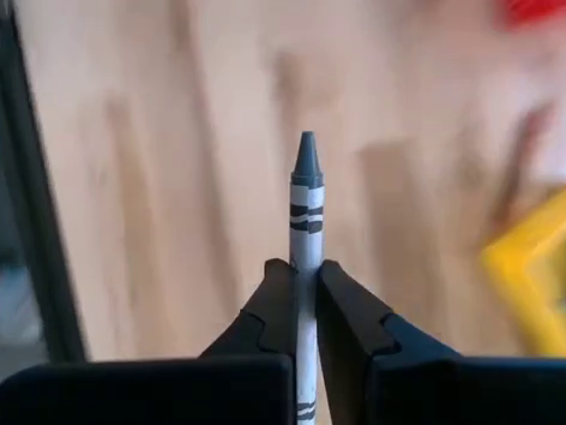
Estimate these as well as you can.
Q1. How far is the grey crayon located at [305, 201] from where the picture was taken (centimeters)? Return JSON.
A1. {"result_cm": 9}

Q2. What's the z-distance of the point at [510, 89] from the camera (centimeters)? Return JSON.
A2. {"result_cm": 26}

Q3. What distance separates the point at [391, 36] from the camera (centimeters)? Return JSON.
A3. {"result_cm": 24}

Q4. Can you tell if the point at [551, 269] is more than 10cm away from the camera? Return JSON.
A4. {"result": true}

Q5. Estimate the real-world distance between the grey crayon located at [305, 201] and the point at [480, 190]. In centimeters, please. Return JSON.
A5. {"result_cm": 21}

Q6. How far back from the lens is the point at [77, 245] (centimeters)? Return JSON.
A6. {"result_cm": 22}

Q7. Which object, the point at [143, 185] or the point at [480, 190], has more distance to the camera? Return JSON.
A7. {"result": "point at [480, 190]"}

